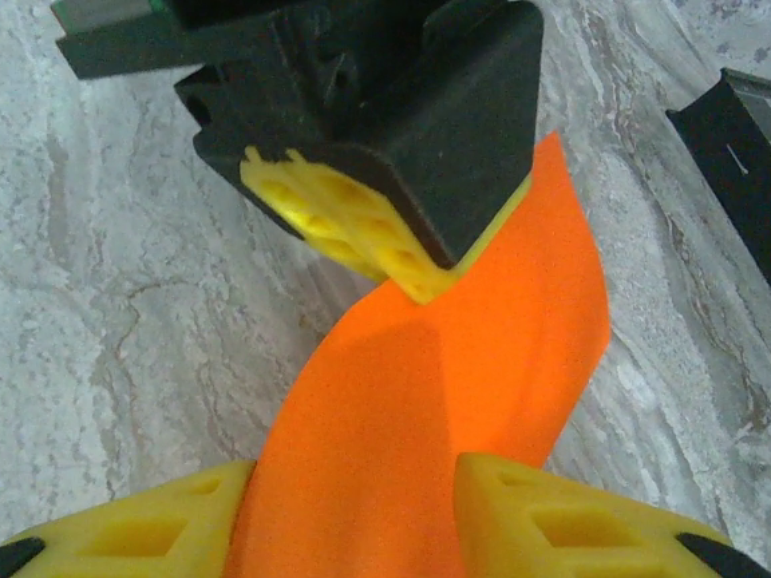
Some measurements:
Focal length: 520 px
Input: How much space is there between your fingertips and the orange paper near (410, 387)?
Output: 6 cm
